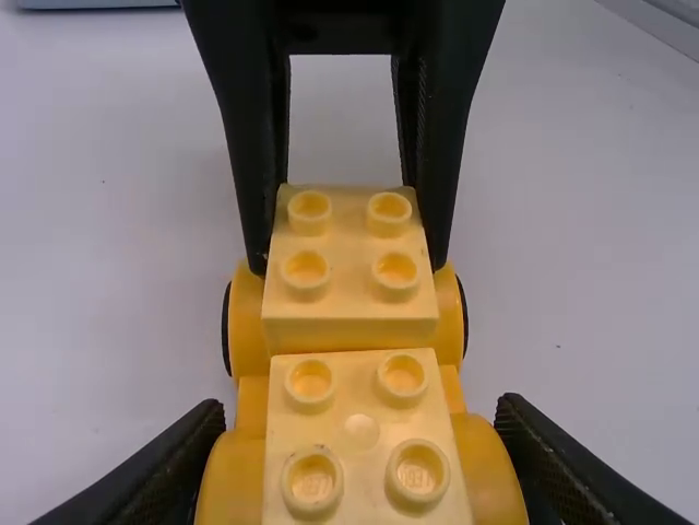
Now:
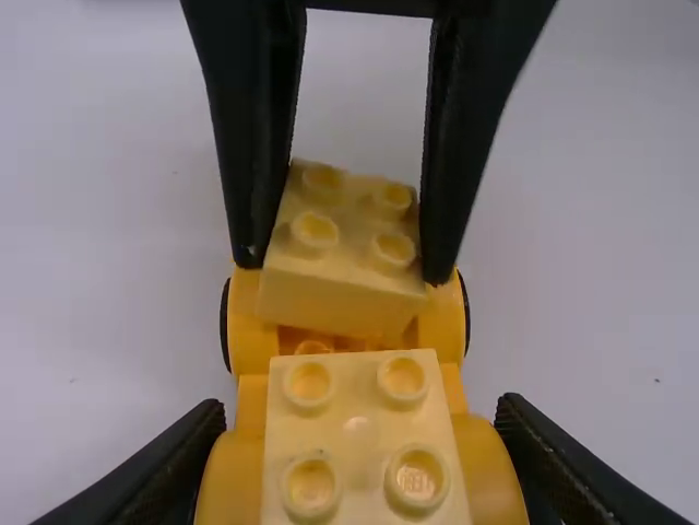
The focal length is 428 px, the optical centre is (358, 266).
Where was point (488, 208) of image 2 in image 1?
hidden
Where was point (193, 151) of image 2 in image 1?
[119, 161]
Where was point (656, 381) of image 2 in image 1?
[559, 349]
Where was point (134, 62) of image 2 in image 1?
[62, 78]
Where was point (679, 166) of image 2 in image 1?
[589, 153]
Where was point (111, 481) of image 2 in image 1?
on the gripper
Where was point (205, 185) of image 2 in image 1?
[129, 193]
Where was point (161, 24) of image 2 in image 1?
[91, 40]
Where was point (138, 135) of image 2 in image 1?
[62, 148]
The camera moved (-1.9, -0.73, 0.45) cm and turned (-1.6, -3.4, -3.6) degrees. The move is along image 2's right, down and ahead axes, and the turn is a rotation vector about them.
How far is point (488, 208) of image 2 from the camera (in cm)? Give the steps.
Same point in image 1: hidden, so can't triangulate
Depth by eye: about 17.0 cm
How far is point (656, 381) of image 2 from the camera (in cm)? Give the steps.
Same point in image 1: (559, 349)
Lens distortion: small
With the camera's turn undone = (559, 349) rotated by (1.6, 3.4, 3.6) degrees = (584, 353)
Shift in x = 584 - 656 = -72 px
Pixels from centre = 584 - 358 = 226 px
Depth = (focal length * move right - pixels from centre * move ahead) / shift = (428 * (-1.9) - 226 * 0.45) / (-72) = (-813.2 - 101.7) / (-72) = -914.9 / (-72) = 12.7 cm
